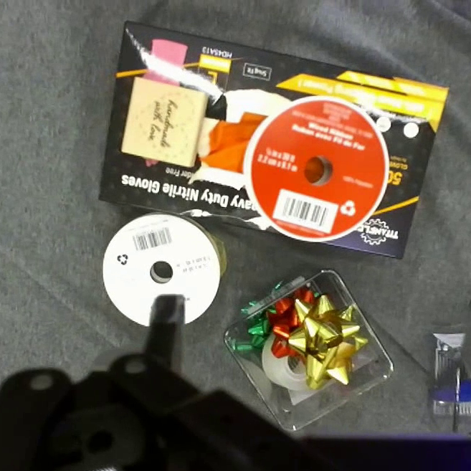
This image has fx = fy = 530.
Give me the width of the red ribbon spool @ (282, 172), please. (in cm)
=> 9.8
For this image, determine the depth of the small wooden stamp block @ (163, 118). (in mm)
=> 365
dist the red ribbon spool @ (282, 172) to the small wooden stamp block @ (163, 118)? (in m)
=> 0.091
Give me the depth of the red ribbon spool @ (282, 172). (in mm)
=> 367
